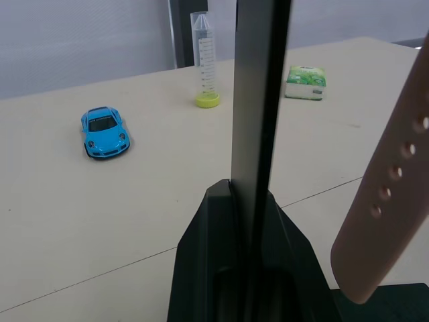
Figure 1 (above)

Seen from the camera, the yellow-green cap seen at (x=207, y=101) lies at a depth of 36.5cm.
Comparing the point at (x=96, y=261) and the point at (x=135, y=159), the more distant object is the point at (x=135, y=159).
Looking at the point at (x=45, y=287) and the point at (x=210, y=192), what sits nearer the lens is the point at (x=210, y=192).
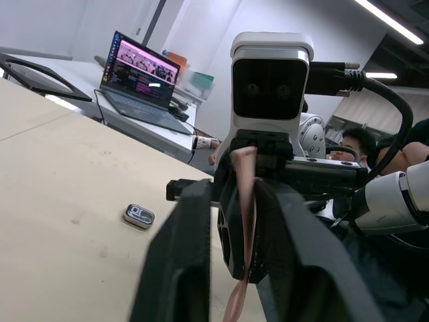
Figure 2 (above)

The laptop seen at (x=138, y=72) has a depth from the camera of 107.2cm.
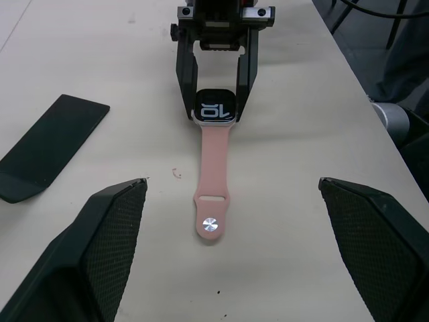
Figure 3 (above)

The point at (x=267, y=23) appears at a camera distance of 20.2cm.
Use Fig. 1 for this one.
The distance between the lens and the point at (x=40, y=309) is 15.5cm.
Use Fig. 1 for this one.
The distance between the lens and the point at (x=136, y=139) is 31.2cm.
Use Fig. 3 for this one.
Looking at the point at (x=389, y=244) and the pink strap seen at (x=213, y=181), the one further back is the pink strap seen at (x=213, y=181).
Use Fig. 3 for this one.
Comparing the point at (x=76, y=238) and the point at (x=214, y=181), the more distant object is the point at (x=214, y=181).
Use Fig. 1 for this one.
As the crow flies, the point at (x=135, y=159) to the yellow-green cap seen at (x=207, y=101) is 14.0cm.
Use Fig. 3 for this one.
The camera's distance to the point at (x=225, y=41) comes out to 23.0cm.
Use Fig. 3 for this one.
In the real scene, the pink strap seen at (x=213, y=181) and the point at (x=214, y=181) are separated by 0.1cm, point to point.
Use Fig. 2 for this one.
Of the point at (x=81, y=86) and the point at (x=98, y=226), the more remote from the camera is the point at (x=81, y=86).
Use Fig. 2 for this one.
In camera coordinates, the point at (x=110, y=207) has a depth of 35.5cm.
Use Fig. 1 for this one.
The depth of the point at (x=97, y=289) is 16.4cm.
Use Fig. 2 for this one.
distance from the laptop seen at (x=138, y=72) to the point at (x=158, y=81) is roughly 10.1cm
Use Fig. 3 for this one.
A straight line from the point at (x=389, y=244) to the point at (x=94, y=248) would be 7.2cm long.
